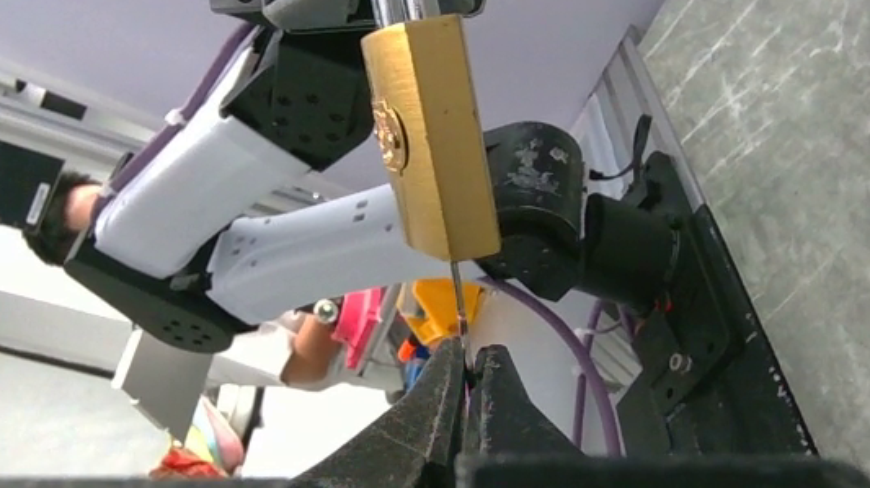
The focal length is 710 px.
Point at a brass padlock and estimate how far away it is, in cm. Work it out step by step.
Location: (430, 134)
Opposite edges: (408, 21), (452, 261)
Apparent size = √((452 − 408)² + (261 − 21)²) = 244 px
Actual size ≈ 3.8 cm
Distance from the camera = focal length × actual size ÷ apparent size = 710 × 3.8 ÷ 244 = 11.1 cm
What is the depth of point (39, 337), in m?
3.063
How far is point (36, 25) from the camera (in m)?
0.680
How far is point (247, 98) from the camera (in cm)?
32.9
